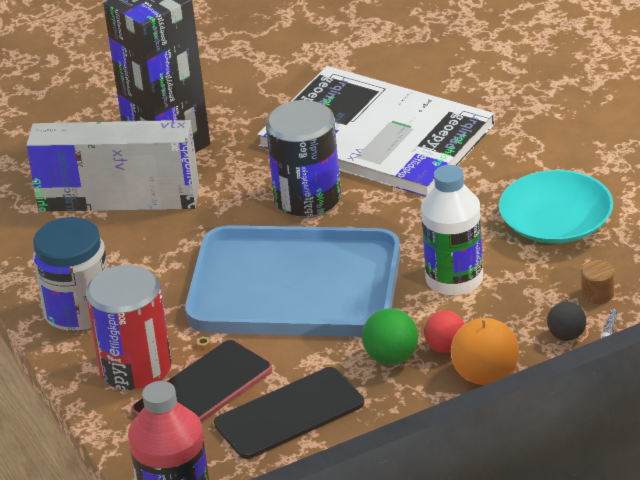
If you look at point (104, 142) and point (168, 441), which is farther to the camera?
point (104, 142)

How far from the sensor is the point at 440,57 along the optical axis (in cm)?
295.0

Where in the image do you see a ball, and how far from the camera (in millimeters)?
[390,336], 2486 millimeters

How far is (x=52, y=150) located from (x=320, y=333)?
380 millimetres

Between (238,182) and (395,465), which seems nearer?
(395,465)

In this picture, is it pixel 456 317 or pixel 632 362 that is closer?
pixel 632 362

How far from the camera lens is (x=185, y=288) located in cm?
264.6

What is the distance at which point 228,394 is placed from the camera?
2.50 metres

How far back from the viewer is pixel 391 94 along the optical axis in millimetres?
2869

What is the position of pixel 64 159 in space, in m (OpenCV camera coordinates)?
(-0.278, -0.087, 2.723)

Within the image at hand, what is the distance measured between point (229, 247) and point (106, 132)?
7.34 inches

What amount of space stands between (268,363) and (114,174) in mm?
331

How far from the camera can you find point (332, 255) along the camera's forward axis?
2.67 metres

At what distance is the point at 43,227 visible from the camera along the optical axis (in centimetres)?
258.0

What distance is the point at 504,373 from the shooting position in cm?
246.2

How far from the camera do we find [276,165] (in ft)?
8.84

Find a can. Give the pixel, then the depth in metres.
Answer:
(128,327), 2.467 metres

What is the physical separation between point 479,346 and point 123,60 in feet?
1.88

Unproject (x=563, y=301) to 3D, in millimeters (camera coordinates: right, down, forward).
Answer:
(251, 63, 2581)
